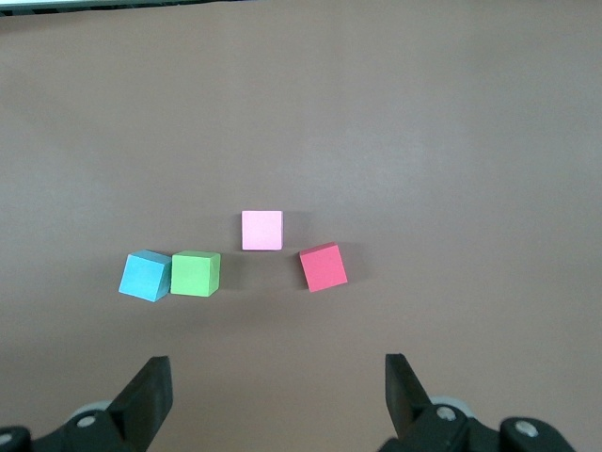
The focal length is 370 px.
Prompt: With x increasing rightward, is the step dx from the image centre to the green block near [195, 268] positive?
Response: No.

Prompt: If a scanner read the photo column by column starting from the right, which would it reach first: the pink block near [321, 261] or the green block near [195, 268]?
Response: The pink block.

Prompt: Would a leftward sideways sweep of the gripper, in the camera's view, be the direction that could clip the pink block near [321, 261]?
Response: No.

